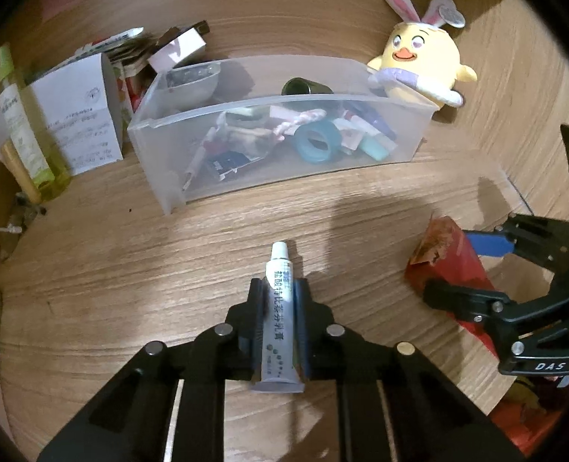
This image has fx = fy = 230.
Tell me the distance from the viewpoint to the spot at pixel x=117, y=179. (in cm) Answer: The camera is 18.7 cm from the spot at pixel x=117, y=179.
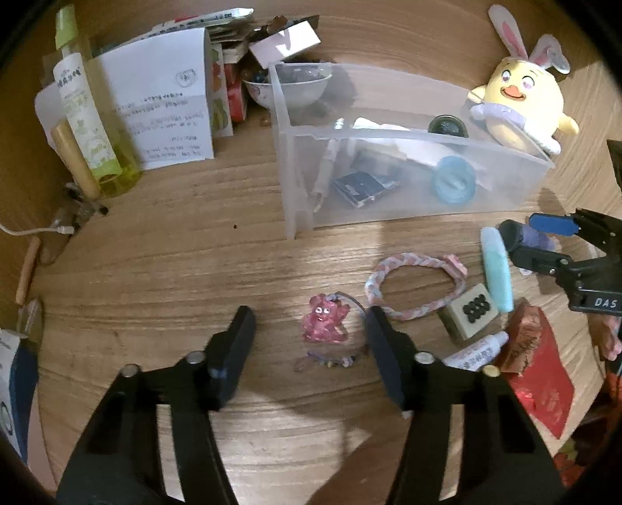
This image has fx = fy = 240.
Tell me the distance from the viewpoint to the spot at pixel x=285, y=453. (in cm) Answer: The camera is 8.5 cm from the spot at pixel x=285, y=453.
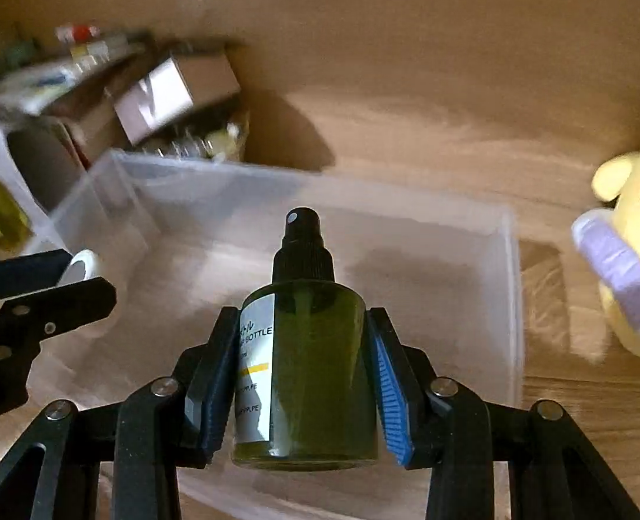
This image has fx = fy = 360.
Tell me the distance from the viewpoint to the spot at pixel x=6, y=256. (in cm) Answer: The camera is 26.6 cm from the spot at pixel x=6, y=256.
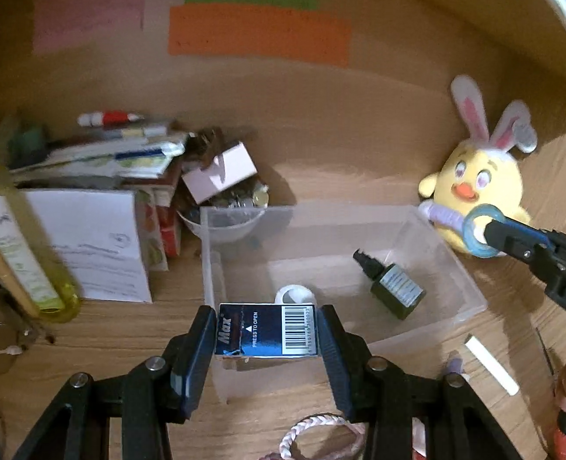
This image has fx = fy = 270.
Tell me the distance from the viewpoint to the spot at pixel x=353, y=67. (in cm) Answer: The camera is 28.3 cm from the spot at pixel x=353, y=67.
